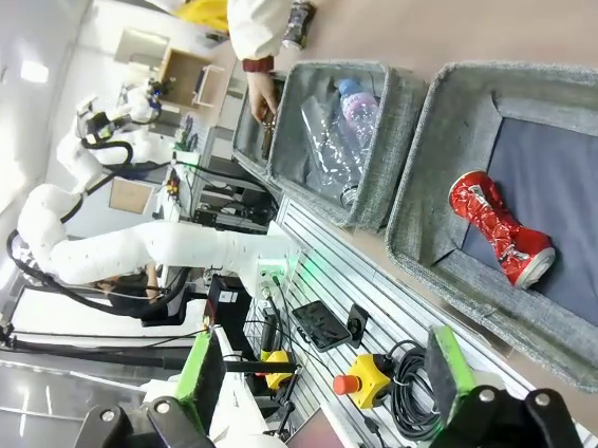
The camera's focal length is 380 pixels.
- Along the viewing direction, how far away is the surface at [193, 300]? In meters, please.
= 3.417
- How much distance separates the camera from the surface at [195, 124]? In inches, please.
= 99.7
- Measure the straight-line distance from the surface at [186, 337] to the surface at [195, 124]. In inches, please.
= 82.6
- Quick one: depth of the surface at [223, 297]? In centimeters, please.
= 232.2
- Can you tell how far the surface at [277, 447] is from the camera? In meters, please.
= 0.350
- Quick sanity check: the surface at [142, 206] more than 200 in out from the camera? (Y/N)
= N
